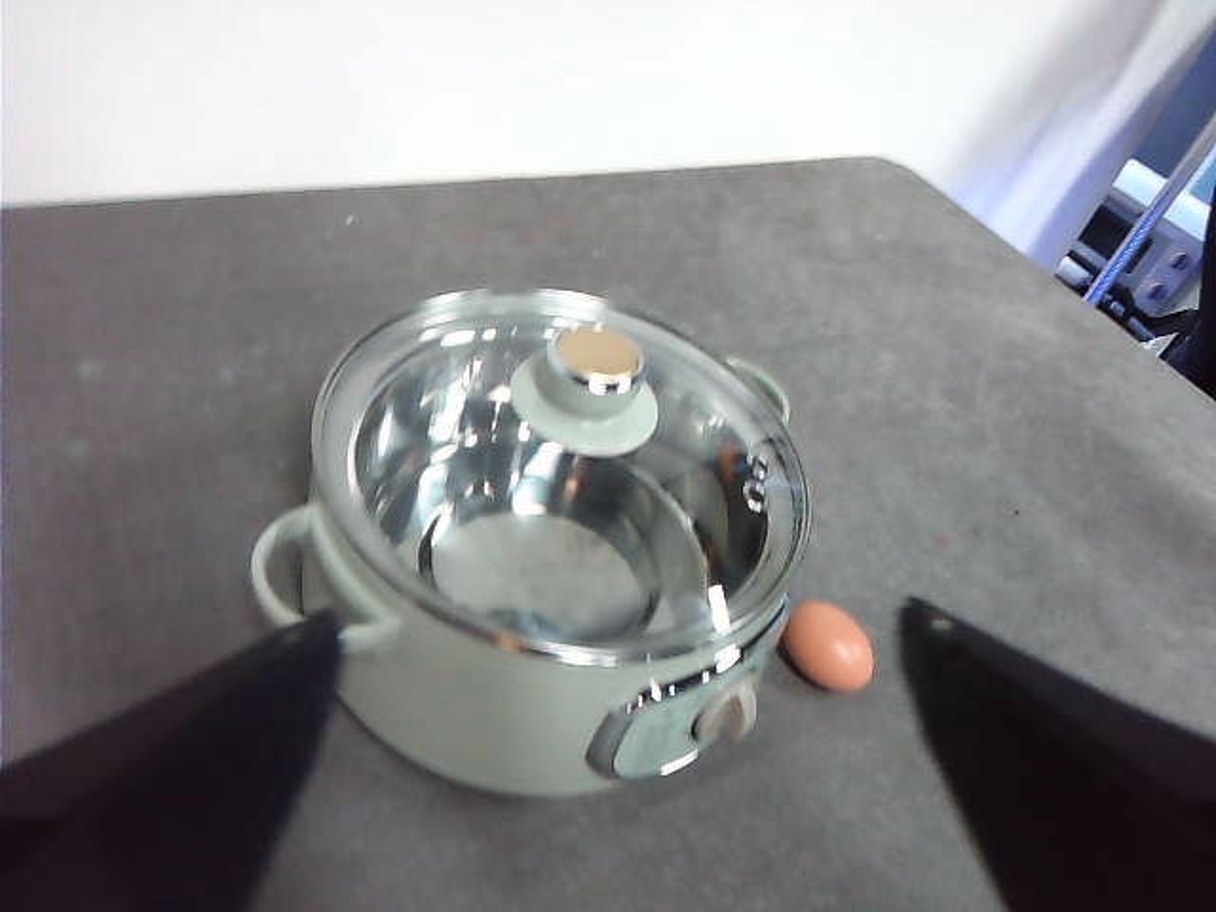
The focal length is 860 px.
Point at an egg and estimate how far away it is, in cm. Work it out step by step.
Position in the image: (825, 645)
Edge pixels: (803, 674), (855, 621)
Size in pixels = √((855 − 803)² + (674 − 621)²) = 74 px
True size ≈ 4.4 cm
Distance from the camera = focal length × true size / size in pixels = 860 × 4.4 / 74 = 51.1 cm
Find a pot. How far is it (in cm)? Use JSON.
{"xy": [551, 527], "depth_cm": 52.3}
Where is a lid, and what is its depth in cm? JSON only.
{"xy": [559, 475], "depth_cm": 51.9}
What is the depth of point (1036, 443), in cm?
75.3
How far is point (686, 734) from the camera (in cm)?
38.6
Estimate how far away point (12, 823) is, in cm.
7.1
